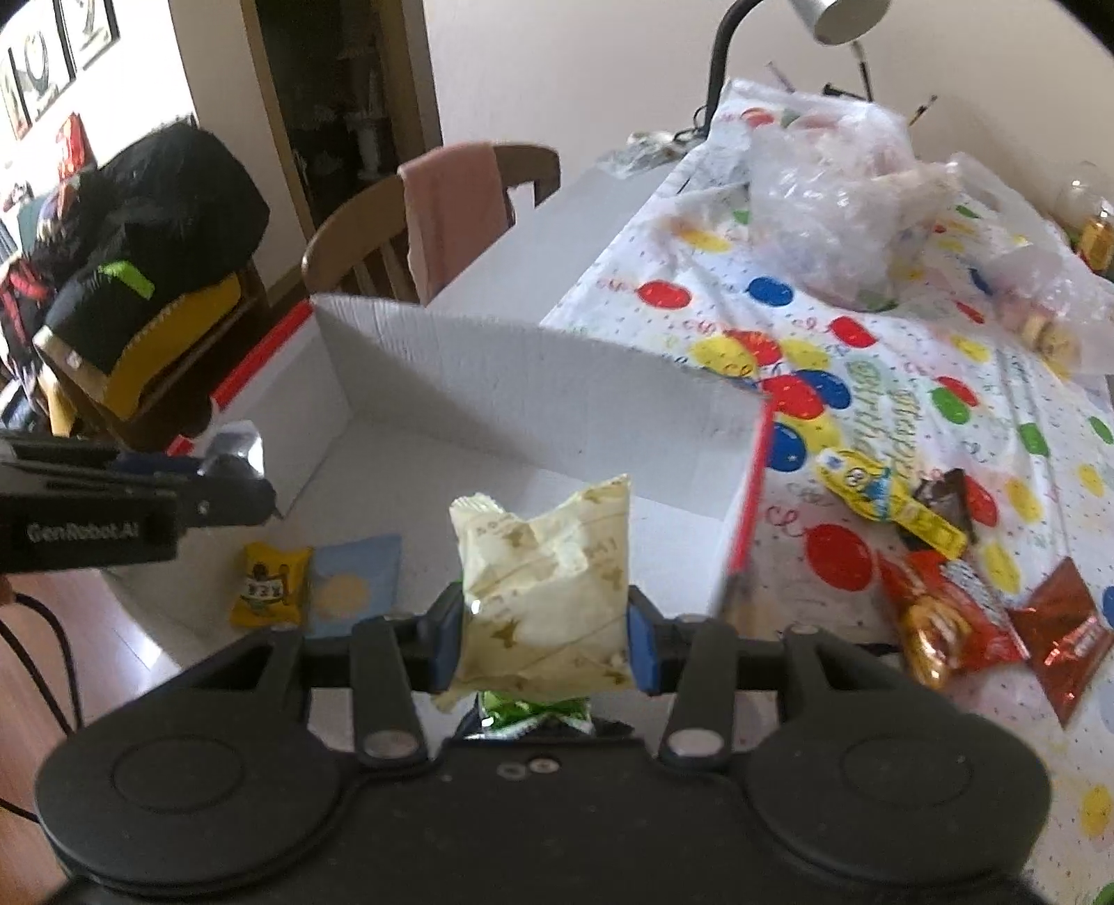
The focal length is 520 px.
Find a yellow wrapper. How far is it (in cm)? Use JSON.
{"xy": [543, 583], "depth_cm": 12.6}
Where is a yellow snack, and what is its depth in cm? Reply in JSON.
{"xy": [272, 592], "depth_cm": 26.5}
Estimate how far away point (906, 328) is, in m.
0.41
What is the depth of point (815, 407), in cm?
35.2
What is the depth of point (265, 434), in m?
0.28
